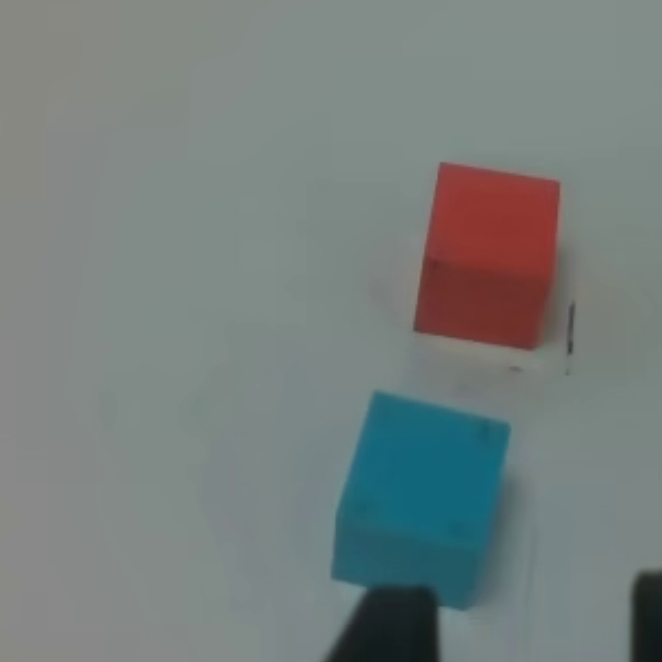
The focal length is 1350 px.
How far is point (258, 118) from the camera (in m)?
0.48
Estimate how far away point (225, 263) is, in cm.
43.9
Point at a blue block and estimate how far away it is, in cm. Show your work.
Pixel: (423, 496)
Opposite edges: (345, 482), (496, 519)
Apparent span = √((496 - 345)² + (519 - 482)²) = 155 px
Actual span ≈ 4.1 cm
Depth = focal length · actual span / apparent span = 1350 · 4.1 / 155 = 35.7 cm
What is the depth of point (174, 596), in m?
0.36
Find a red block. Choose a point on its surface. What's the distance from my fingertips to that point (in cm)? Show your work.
Where the fingertips would meet: at (505, 643), depth ≈ 12.0 cm
Red block: at (489, 252), depth ≈ 40.7 cm
Ahead = object depth - fingertip depth = 40.7 - 12.0 = 28.7 cm
Right of the fingertips ≈ 0.1 cm
Down from the fingertips ≈ -4.6 cm
Total distance = √(ahead² + right² + down²) = √(28.7² + 0.1² + (-4.6)²) = 29.1 cm
